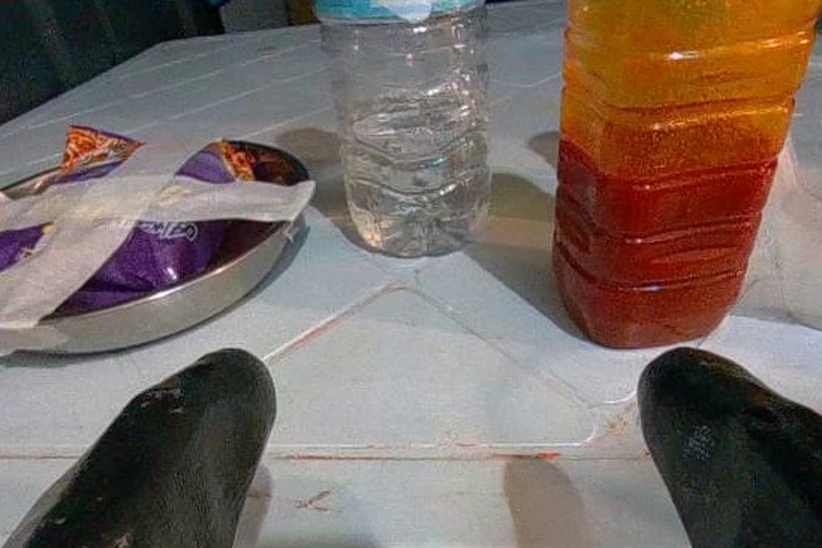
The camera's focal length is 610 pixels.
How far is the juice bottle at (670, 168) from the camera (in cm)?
16.6
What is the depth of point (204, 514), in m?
0.075
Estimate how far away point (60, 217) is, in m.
0.240
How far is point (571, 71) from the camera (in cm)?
16.9
